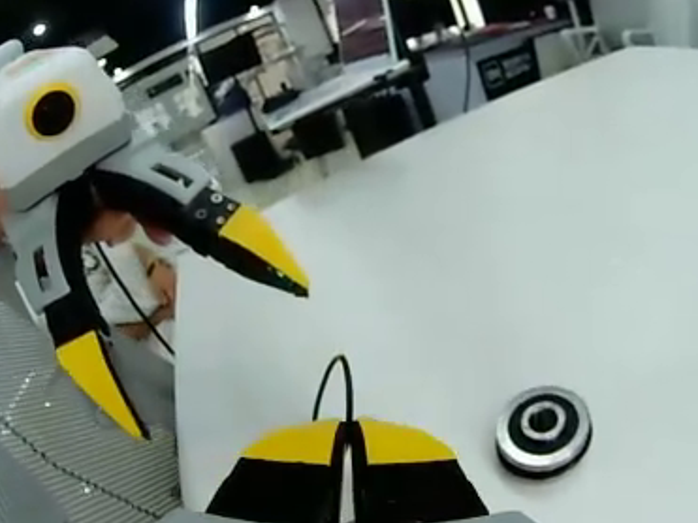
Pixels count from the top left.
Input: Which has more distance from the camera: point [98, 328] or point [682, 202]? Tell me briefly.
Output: Point [682, 202] is further.
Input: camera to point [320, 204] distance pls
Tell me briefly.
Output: I'd say 51.3 cm.
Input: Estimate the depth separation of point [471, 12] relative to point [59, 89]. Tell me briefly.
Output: About 307.7 cm.
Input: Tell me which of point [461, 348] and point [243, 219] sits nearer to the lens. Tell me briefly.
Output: Point [243, 219] is nearer.
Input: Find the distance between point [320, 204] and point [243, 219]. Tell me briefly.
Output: It's about 34.1 cm.
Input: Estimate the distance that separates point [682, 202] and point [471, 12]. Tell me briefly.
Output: approx 391.4 cm
